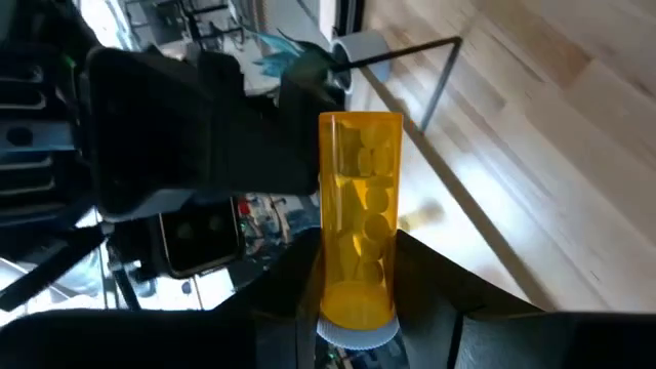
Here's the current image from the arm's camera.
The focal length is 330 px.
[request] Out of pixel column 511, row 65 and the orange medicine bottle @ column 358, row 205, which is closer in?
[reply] the orange medicine bottle @ column 358, row 205
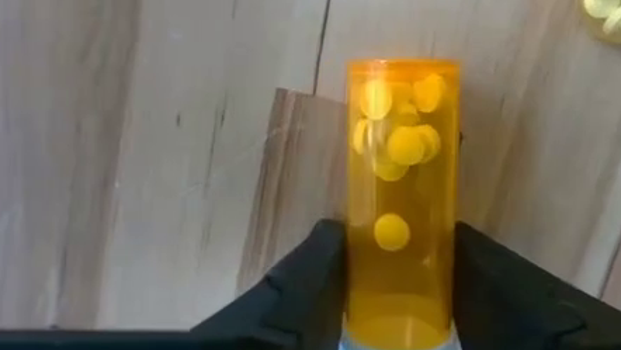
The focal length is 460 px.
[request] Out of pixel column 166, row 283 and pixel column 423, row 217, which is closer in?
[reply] pixel column 423, row 217
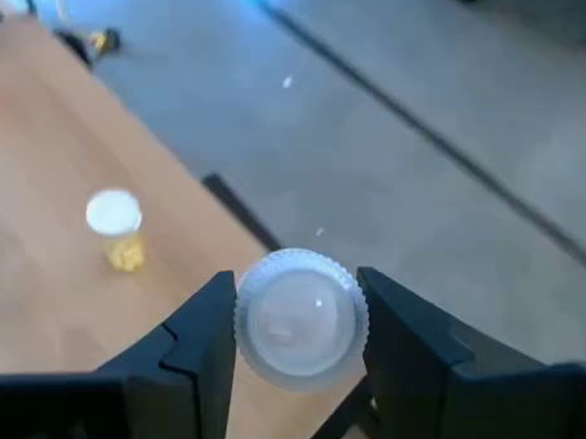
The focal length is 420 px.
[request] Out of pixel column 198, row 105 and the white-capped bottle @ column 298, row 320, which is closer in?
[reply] the white-capped bottle @ column 298, row 320
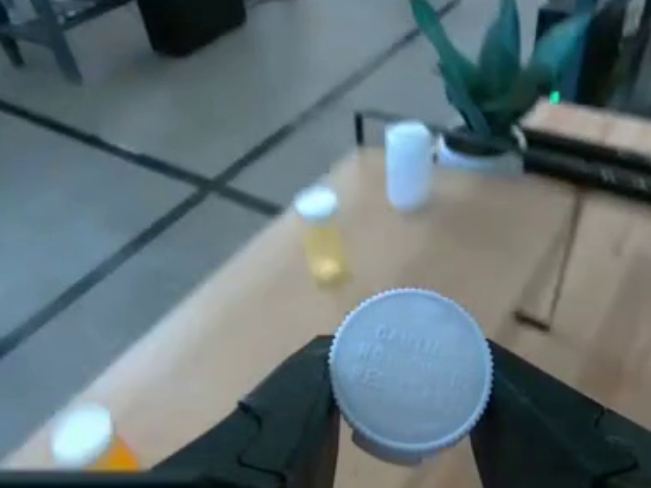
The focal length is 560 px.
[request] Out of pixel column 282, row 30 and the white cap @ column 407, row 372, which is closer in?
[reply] the white cap @ column 407, row 372
